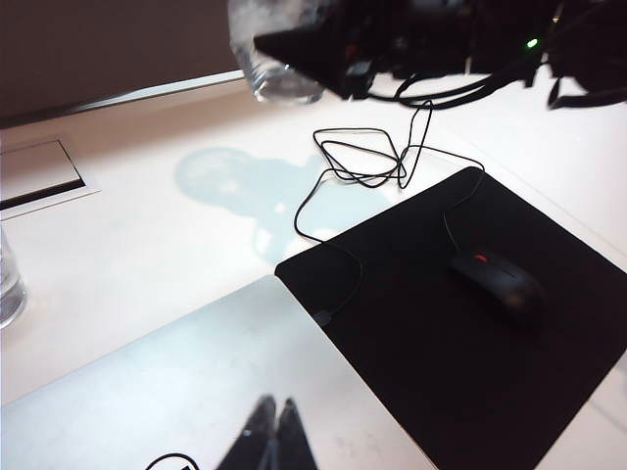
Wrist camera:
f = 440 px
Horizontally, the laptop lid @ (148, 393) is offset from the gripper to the left.
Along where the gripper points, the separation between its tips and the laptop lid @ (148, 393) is 178mm.
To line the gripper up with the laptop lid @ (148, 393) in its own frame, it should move 127mm left and 195mm down.
